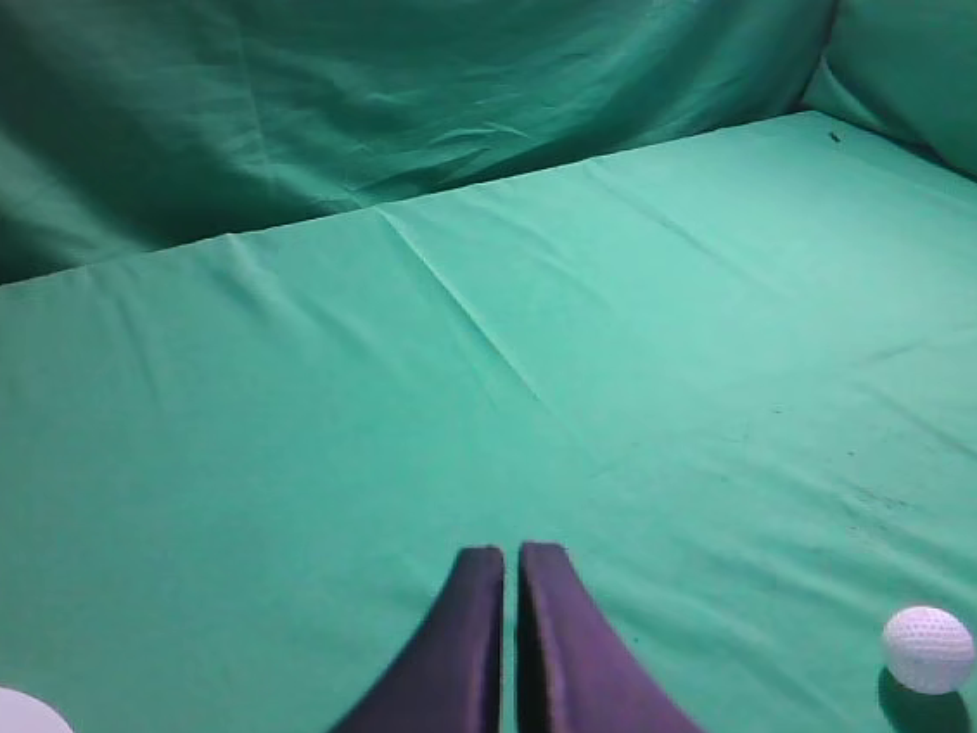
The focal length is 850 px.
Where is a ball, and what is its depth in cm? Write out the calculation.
Pixel: (927, 643)
Edge pixels: (929, 607), (929, 694)
Span in the image = 694 - 607 = 87 px
Real span ~ 4.0 cm
Depth = focal length * real span / span in the image = 850 * 4.0 / 87 = 39.1 cm
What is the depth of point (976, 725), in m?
0.403
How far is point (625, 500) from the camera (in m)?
0.502
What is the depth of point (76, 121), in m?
0.633
